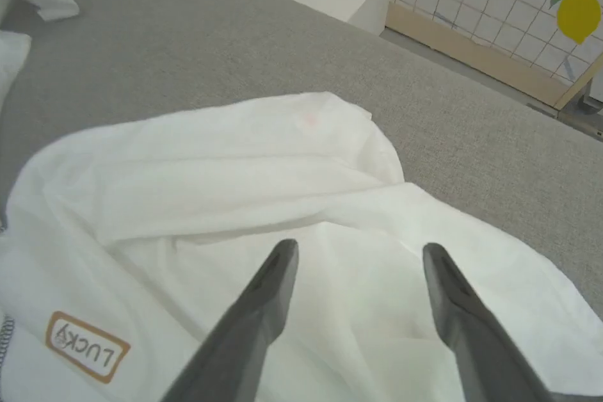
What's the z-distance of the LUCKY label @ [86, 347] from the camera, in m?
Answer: 0.165 meters
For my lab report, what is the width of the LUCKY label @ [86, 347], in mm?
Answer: 22 millimeters
